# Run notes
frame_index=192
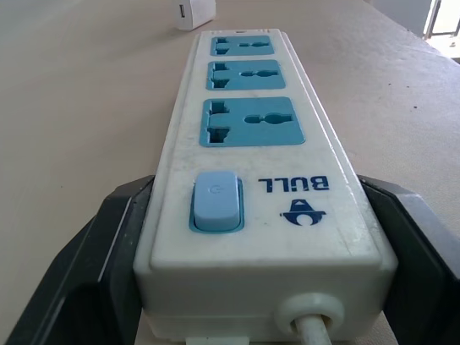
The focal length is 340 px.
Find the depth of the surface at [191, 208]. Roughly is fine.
0.08 metres
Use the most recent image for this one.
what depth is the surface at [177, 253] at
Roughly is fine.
0.07 metres
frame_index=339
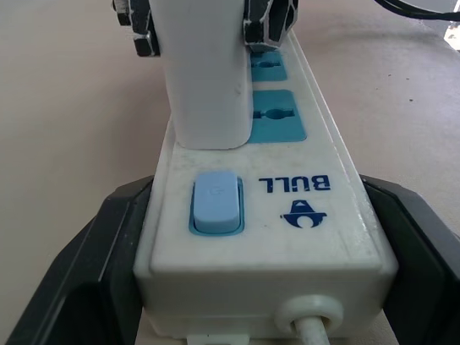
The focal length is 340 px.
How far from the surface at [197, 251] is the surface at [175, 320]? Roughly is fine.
0.02 metres
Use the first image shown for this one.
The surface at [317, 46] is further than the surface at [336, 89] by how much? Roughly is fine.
0.06 metres
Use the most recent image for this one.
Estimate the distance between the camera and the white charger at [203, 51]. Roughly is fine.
0.08 metres
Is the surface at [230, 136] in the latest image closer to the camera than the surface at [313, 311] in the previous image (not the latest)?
nope
